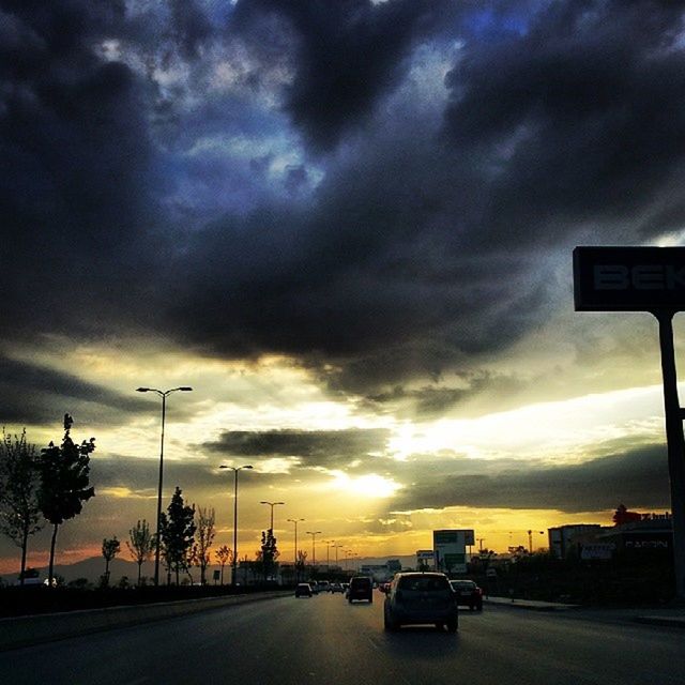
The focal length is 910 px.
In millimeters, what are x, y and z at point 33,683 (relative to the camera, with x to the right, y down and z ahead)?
(-4678, 5164, 13781)

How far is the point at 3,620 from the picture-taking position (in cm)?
2178

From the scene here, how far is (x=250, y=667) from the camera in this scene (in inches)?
632

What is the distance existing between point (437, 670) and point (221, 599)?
46407 millimetres

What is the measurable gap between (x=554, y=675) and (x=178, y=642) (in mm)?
12341

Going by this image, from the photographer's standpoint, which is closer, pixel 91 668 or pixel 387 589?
pixel 91 668

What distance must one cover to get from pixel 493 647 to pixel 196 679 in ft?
28.8

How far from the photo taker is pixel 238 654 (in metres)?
19.0

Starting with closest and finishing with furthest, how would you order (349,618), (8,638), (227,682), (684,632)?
(227,682) < (8,638) < (684,632) < (349,618)

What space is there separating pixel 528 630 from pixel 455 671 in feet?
43.7

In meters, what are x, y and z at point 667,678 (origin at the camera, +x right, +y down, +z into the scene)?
(4.93, 5.10, 13.82)

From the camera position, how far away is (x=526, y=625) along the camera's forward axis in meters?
30.9

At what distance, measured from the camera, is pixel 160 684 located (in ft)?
44.5

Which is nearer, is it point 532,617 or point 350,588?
point 532,617

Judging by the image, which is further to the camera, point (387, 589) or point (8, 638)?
point (387, 589)

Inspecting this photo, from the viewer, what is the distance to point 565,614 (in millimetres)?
40906

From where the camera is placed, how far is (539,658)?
17359 millimetres

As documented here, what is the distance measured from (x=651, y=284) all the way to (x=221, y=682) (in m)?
38.2

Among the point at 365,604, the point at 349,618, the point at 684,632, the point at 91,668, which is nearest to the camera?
the point at 91,668

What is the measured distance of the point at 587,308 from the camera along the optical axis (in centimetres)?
4691

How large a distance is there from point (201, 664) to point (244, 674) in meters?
2.49

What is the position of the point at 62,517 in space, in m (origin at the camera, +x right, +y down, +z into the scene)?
(-16.69, 10.44, 54.25)

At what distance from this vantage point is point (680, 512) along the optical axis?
41.5m
